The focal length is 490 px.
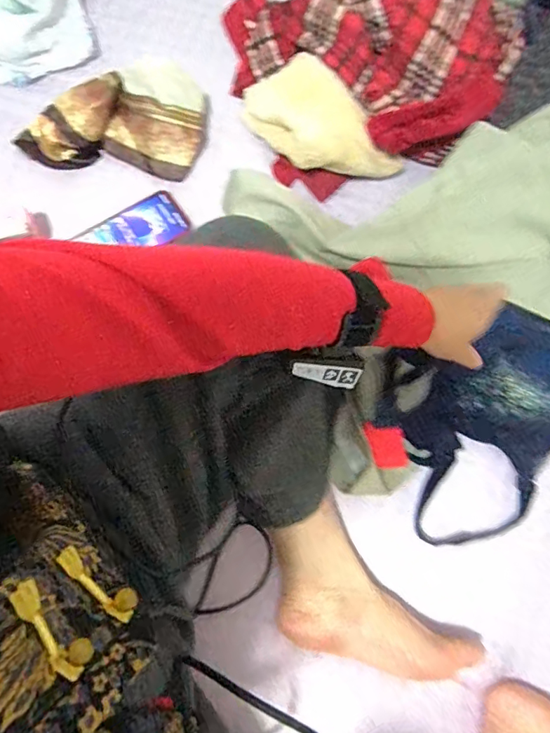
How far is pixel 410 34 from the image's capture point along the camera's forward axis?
565 millimetres

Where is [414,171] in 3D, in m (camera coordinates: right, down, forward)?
(0.193, -0.273, 0.682)

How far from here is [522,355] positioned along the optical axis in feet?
1.835

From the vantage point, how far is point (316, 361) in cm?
41.1

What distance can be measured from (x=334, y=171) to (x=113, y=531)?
1.627ft

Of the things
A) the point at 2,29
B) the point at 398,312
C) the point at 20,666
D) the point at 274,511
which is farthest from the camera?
the point at 2,29

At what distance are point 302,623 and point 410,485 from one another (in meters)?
0.184

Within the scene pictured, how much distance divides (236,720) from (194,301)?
433mm

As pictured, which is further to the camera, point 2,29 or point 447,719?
point 2,29

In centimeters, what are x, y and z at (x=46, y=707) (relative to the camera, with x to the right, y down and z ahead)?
(-8.8, 13.0, 18.9)

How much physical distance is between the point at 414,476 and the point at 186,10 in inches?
28.78

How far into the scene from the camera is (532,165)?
1.742 ft

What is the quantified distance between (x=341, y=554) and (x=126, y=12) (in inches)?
30.71

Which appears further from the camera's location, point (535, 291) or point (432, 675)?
point (535, 291)

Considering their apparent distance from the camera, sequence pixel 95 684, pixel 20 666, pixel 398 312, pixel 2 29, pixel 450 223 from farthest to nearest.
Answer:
pixel 2 29 → pixel 450 223 → pixel 398 312 → pixel 95 684 → pixel 20 666

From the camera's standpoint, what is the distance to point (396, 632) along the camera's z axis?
1.679 ft

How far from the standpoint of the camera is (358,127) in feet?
1.951

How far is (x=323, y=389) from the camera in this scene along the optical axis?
49.9 centimetres

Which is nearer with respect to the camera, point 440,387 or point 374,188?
point 440,387

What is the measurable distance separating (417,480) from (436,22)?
1.744 feet

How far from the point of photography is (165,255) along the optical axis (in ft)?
0.952

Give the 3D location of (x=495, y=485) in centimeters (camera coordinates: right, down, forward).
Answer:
(25.1, 13.5, 57.5)

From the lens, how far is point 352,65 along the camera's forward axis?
618mm
